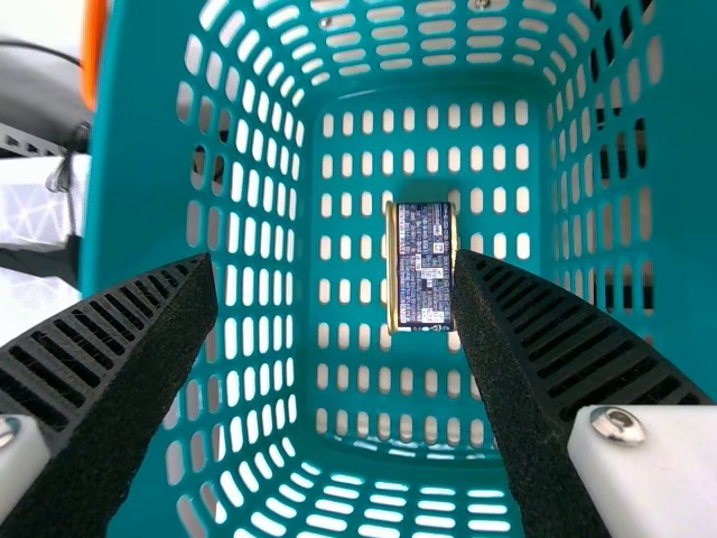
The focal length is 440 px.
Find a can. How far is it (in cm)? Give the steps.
Pixel: (421, 230)
Edge pixels: (421, 202), (423, 329)
Size in the image = √((423 - 421)² + (329 - 202)²) = 127 px
Physical size ≈ 9.1 cm
Depth = focal length · physical size / size in the image = 440 · 9.1 / 127 = 31.5 cm
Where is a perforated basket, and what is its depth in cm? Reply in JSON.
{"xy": [262, 123], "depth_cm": 31.8}
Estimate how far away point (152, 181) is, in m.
0.218
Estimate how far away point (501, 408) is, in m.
0.098
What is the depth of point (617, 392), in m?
0.079
